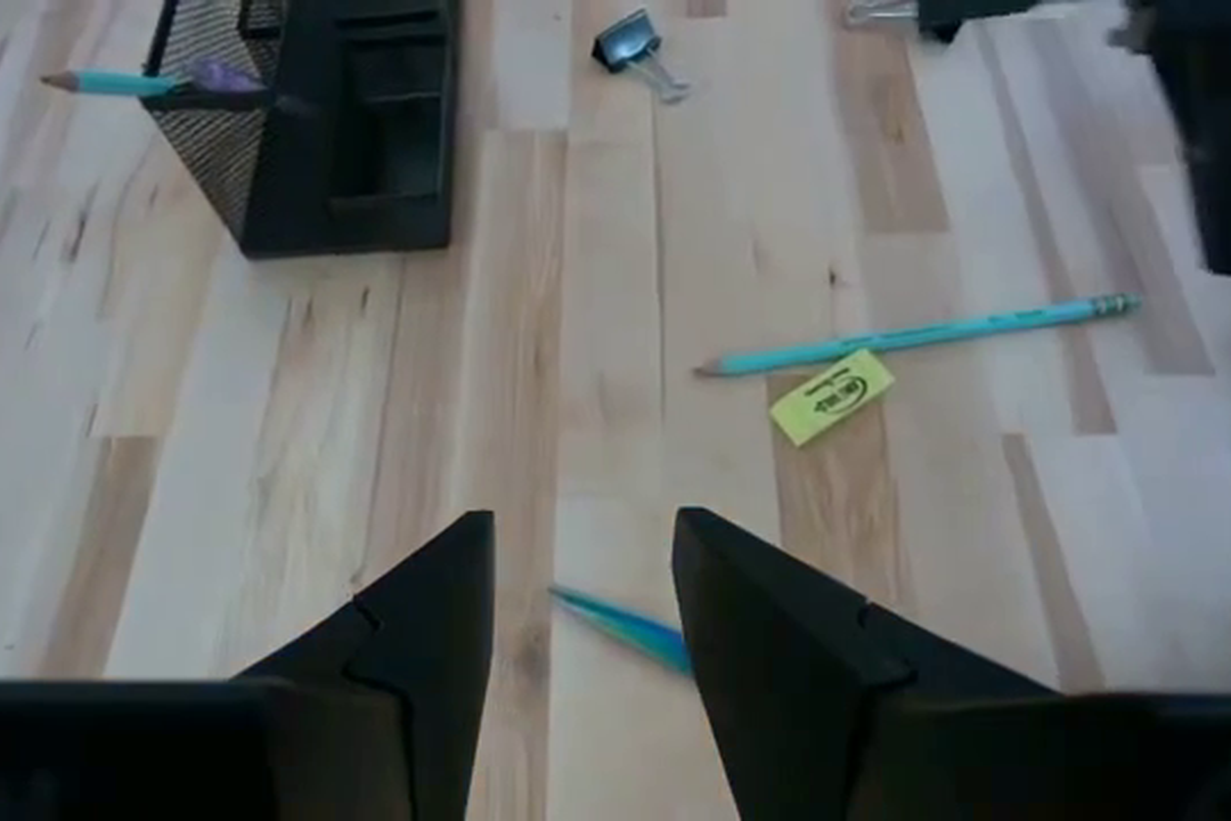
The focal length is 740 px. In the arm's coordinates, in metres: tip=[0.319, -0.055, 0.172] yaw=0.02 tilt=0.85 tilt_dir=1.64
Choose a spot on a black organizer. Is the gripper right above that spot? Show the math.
Black organizer: at (338, 115)
Spot straight below the gripper: (584, 710)
Gap right in the image ≈ -0.106 m
Gap up in the image ≈ 0.257 m
Image right, in the arm's axes = (cos(yaw), sin(yaw)) = (cos(0.02), sin(0.02)) = (1.000, 0.020)
Image up, in the arm's axes = (-sin(yaw), cos(yaw)) = (-0.020, 1.000)
Move = gap right × image right + gap up × image up = -0.106 × (1.000, 0.020) + 0.257 × (-0.020, 1.000) = (-0.111, 0.255) m
Goal = tip + move = (0.319, -0.055) + (-0.111, 0.255) = (0.208, 0.200) m
Length of the move = √((-0.111)² + 0.255²) = 0.278 m
Lined up (within 0.02 m)? 0.278 ≥ 0.02, so no
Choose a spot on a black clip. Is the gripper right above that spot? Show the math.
Black clip: at (632, 44)
Spot straight below the gripper: (584, 710)
Gap right in the image ≈ 0.040 m
Gap up in the image ≈ 0.332 m
Image right, in the arm's axes = (cos(yaw), sin(yaw)) = (cos(0.02), sin(0.02)) = (1.000, 0.020)
Image up, in the arm's axes = (-sin(yaw), cos(yaw)) = (-0.020, 1.000)
Move = gap right × image right + gap up × image up = 0.040 × (1.000, 0.020) + 0.332 × (-0.020, 1.000) = (0.033, 0.333) m
Goal = tip + move = (0.319, -0.055) + (0.033, 0.333) = (0.352, 0.278) m
Length of the move = √(0.033² + 0.333²) = 0.335 m
Lined up (within 0.02 m)? 0.335 ≥ 0.02, so no
